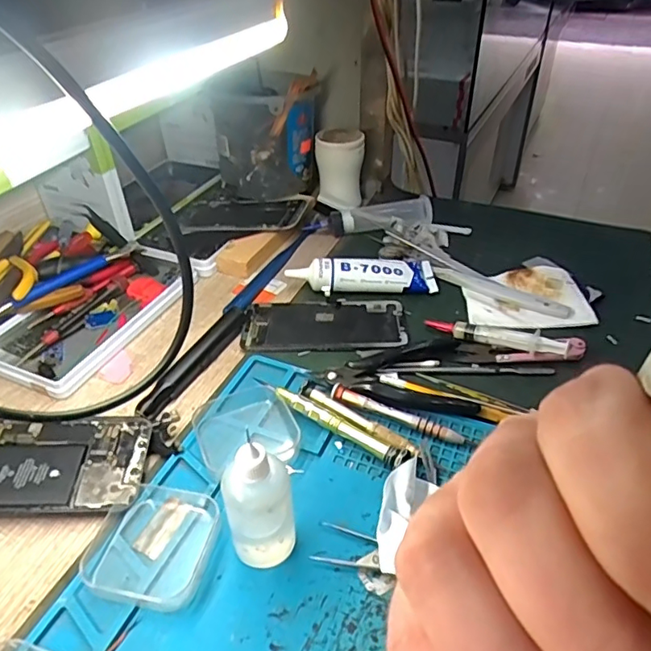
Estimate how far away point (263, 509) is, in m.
0.269
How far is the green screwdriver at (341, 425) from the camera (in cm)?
37.0
